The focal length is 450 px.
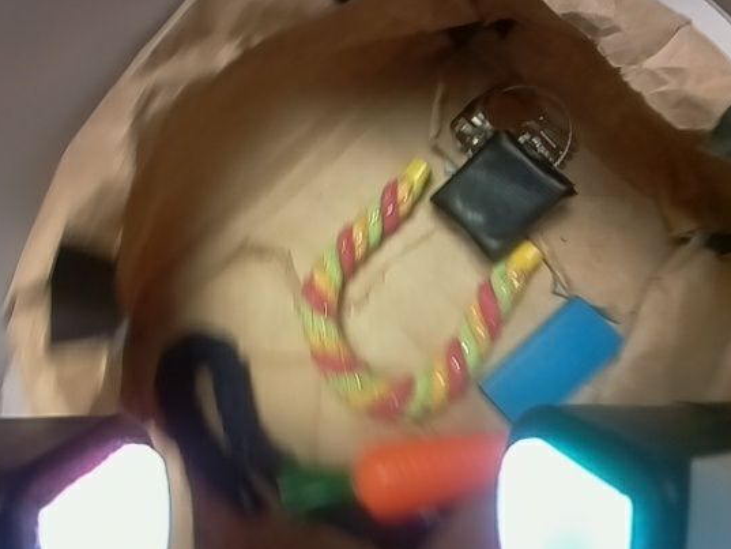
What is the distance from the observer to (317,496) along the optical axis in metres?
0.20

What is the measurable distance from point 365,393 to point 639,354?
0.400ft

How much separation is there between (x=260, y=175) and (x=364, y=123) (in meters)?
0.06

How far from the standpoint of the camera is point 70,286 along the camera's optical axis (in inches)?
5.49

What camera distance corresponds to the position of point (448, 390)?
210 mm

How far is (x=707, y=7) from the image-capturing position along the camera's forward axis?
24.8cm

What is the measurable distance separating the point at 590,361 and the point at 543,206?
2.85 inches

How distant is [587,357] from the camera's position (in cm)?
20.6

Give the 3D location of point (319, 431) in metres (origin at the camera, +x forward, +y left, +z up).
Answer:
(0.216, 0.022, -0.077)

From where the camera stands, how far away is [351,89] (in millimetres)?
243

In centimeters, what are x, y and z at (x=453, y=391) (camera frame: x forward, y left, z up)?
(21.1, -4.1, -5.4)

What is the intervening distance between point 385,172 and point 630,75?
12.2cm

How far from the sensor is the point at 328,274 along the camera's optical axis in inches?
8.86

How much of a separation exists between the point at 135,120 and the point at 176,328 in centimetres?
11.4

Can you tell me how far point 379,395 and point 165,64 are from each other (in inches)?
6.55

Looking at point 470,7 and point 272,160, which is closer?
point 470,7

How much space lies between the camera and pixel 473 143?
9.16 inches

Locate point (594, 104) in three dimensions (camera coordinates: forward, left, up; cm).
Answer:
(21.9, -10.9, 8.1)

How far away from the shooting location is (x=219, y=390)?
0.22m
